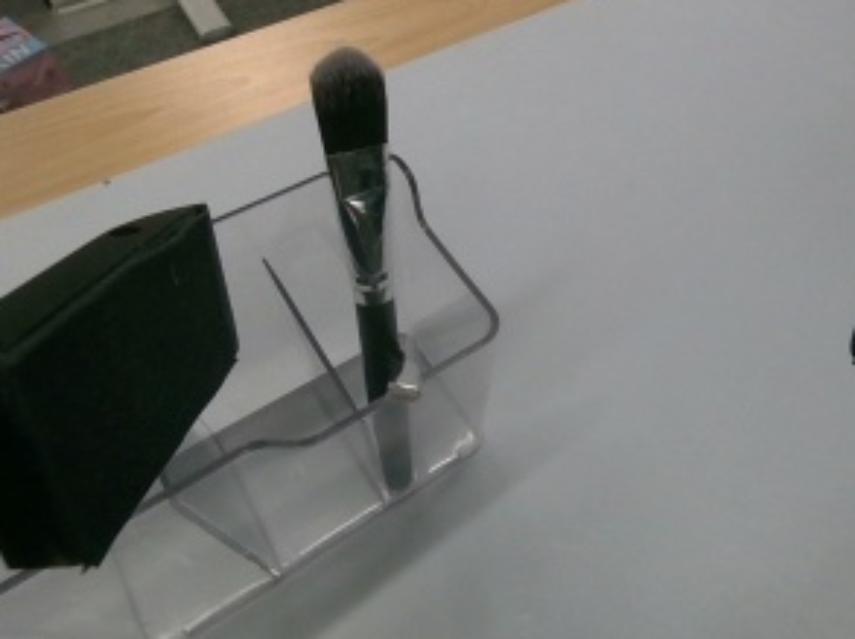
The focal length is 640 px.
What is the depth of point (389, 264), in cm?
18.1
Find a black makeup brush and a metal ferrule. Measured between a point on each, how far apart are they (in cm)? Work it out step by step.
Black makeup brush: pixel (345, 77), depth ≈ 15.6 cm
Metal ferrule: pixel (360, 164), depth ≈ 16.5 cm
Offset in the image plane ≈ 2.0 cm
Depth offset = 16.5 − 15.6 = 0.9 cm
Total distance = √(offset in the image plane² + depth offset²) = √(2.0² + 0.9²) = 2.2 cm
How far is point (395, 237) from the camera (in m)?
0.189
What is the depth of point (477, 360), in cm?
16.7
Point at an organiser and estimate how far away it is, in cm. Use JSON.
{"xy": [269, 488], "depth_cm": 15.0}
